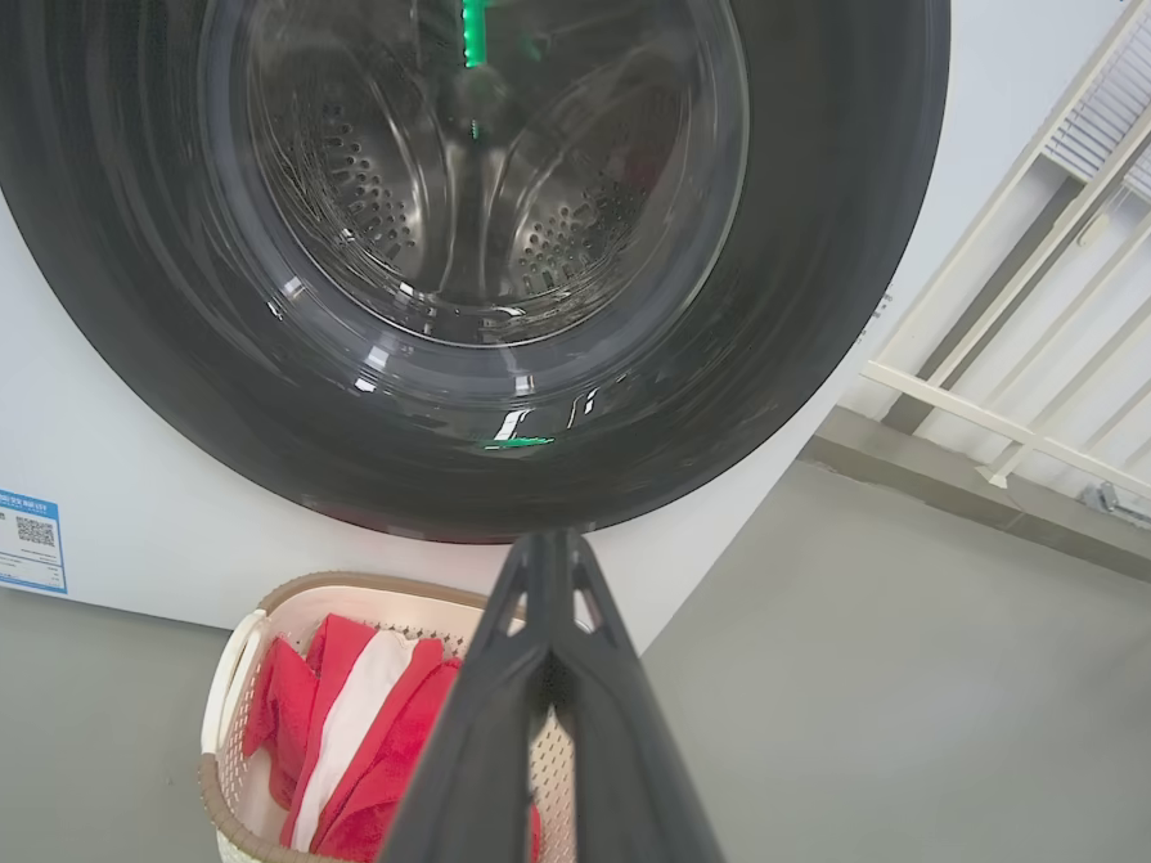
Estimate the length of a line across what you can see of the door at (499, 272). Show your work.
Real size ≈ 47.3 cm
Opposite edges: (43, 272), (894, 272)
Size in the image = 894 − 43 = 851 px
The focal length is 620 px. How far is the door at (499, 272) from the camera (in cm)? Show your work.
Distance = focal length × real size ÷ size in the image = 620 × 47.3 ÷ 851 = 34.5 cm
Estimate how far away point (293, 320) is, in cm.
39.8
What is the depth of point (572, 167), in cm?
37.5
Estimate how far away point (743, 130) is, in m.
0.333
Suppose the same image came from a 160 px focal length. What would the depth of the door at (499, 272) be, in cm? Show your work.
Distance = focal length × real size ÷ size in the image = 160 × 47.3 ÷ 851 = 8.9 cm
